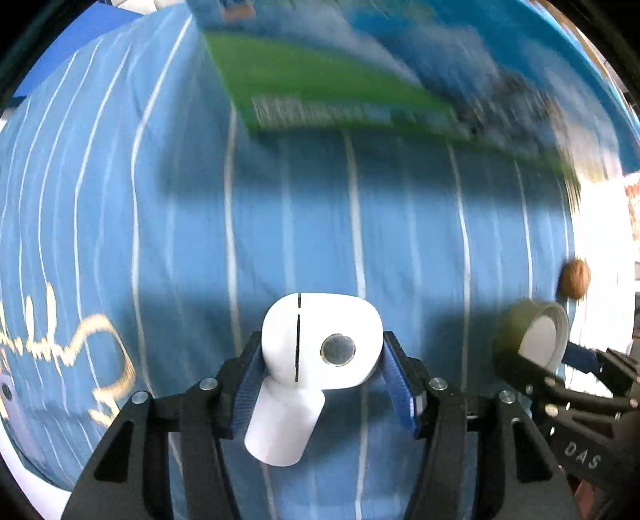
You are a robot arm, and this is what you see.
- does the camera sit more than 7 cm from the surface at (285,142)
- Yes.
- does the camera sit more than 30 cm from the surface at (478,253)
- No.
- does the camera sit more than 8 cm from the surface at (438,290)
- Yes.
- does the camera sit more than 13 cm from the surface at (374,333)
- No.
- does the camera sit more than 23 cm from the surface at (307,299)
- No.
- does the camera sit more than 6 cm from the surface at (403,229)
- Yes.
